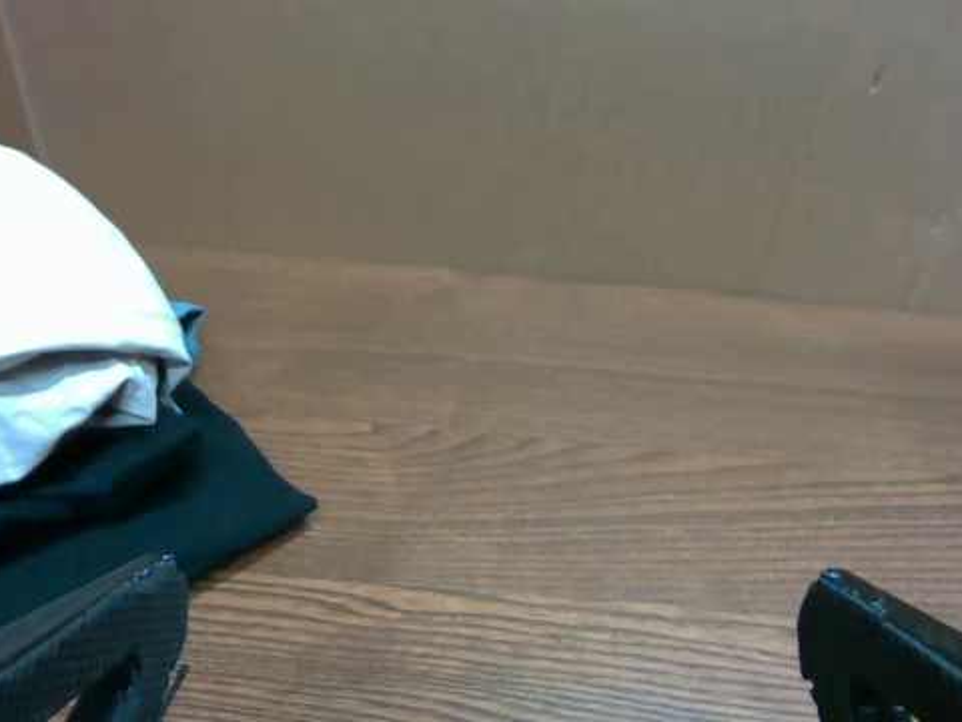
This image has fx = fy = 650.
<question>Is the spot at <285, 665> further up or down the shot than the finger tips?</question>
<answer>down</answer>
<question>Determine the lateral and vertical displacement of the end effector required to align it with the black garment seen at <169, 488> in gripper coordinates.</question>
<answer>14.9 centimeters to the left, then 10.7 centimeters down</answer>
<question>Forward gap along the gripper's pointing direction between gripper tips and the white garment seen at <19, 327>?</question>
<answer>15.1 centimeters</answer>
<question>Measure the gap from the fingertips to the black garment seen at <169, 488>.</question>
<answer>24.7 centimeters</answer>
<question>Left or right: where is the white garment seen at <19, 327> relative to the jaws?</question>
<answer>left</answer>
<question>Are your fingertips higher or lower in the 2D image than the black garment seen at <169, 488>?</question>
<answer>lower</answer>
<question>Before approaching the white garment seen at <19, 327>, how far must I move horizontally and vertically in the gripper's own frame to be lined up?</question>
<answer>18.0 centimeters to the left, then 2.2 centimeters down</answer>
